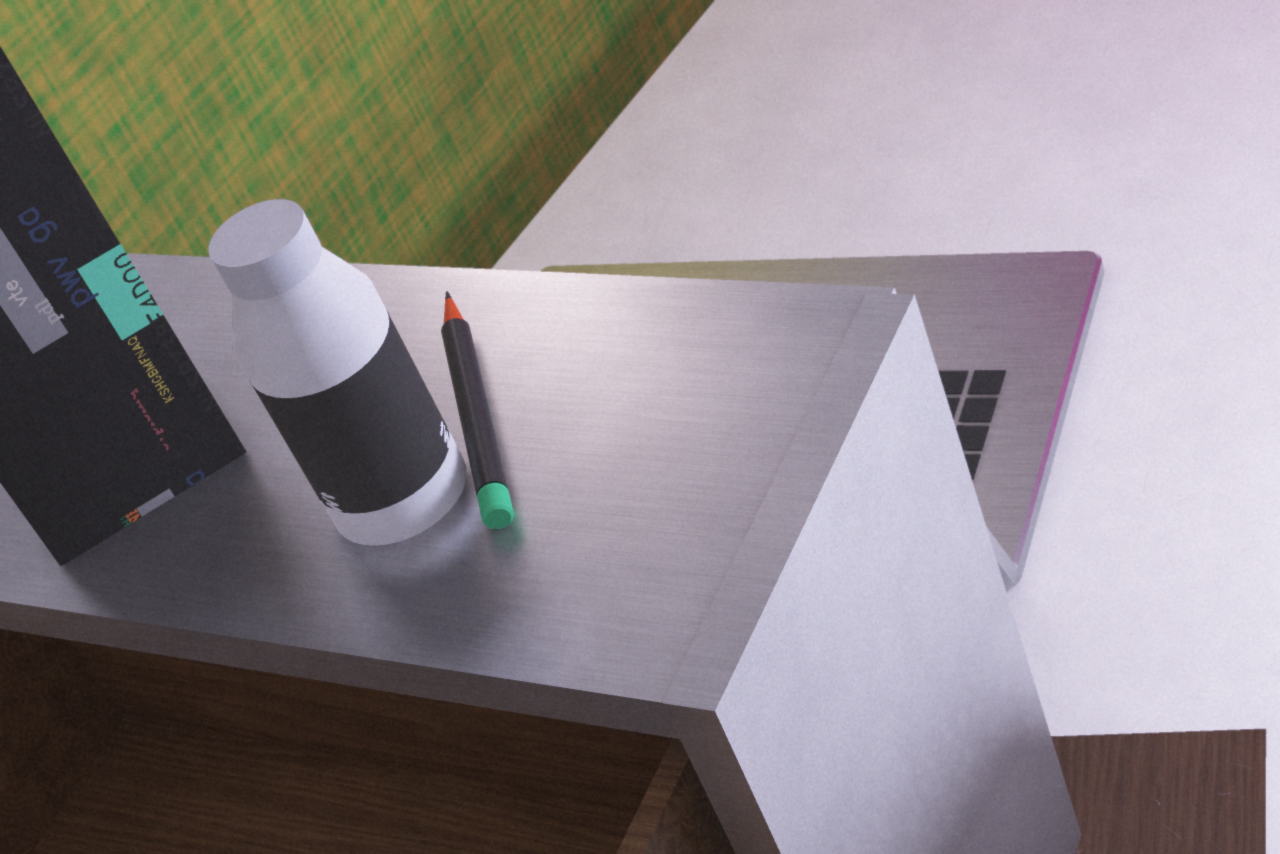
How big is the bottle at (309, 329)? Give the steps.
True span ≈ 11.6 cm
Endpoints: (241, 210), (424, 529)
Span in pixels = √((424 − 241)² + (529 − 210)²) = 368 px
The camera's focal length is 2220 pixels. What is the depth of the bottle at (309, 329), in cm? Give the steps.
Depth = focal length × true span / span in pixels = 2220 × 11.6 / 368 = 70.0 cm
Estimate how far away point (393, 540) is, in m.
0.697
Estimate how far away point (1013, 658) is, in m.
0.808
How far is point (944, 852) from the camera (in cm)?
76.2
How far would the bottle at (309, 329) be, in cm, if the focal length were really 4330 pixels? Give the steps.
Depth = focal length × true span / span in pixels = 4330 × 11.6 / 368 = 136.5 cm
